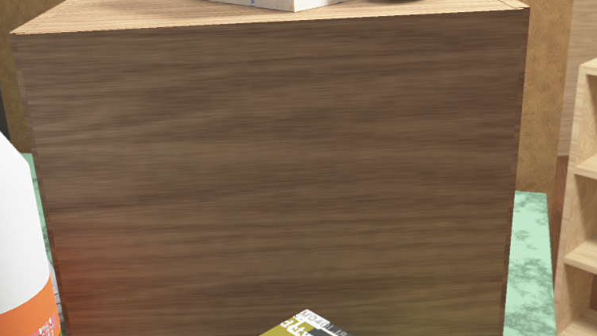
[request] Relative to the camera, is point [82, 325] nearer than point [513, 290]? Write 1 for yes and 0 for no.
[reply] 1
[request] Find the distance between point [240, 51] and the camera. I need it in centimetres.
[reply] 48.2 cm
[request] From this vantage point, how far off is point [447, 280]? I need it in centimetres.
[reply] 55.6 cm
